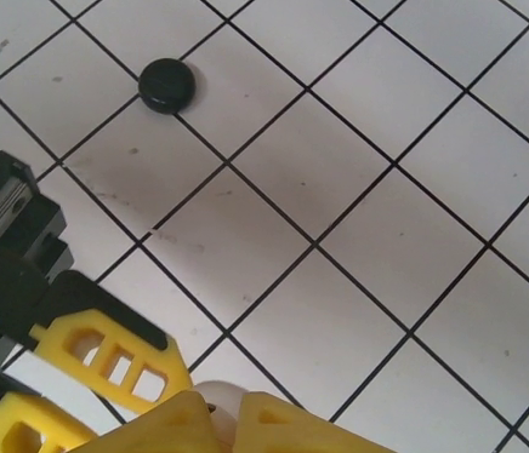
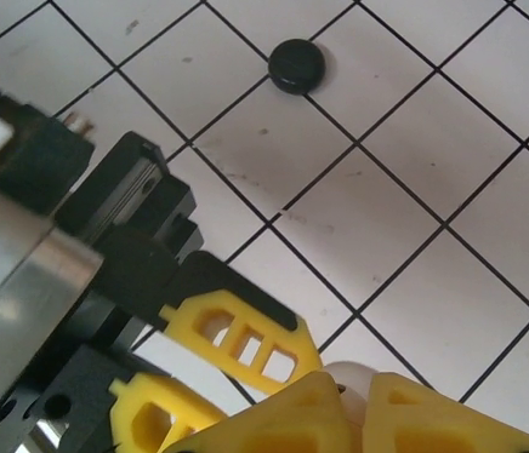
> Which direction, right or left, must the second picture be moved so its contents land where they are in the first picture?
left
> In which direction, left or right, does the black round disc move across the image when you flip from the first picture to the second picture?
right
